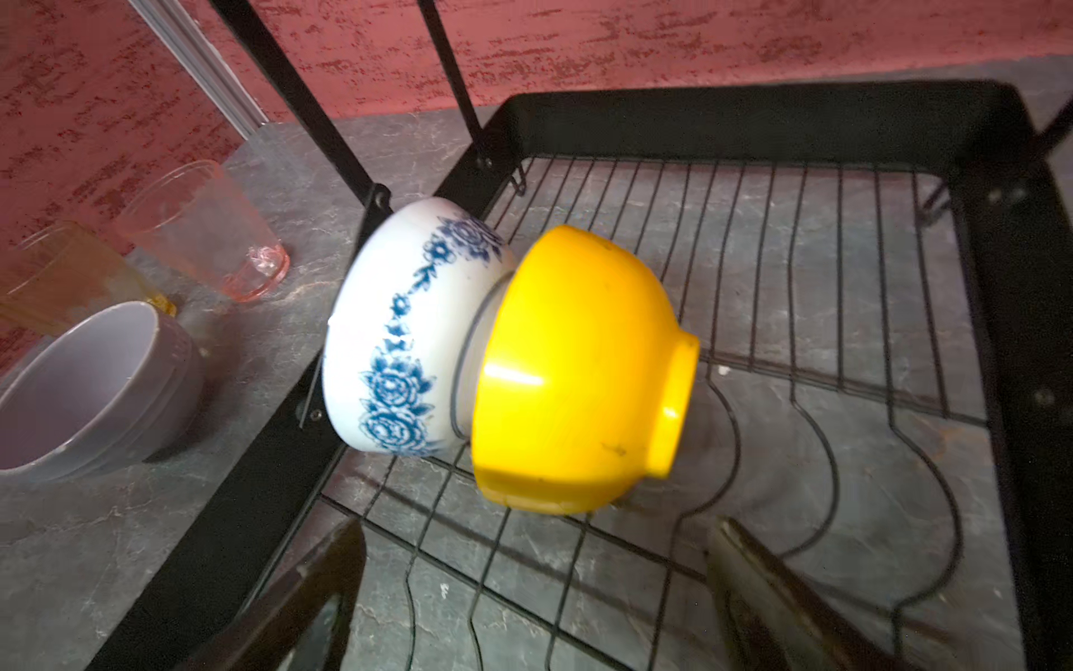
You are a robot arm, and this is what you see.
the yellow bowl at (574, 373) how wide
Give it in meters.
I'd put it at 0.067 meters.
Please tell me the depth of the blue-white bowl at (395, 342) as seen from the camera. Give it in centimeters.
13.2 centimeters.
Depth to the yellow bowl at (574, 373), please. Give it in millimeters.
111 millimeters from the camera.
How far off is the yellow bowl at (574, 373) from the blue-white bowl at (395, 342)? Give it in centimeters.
6.4 centimeters or so.
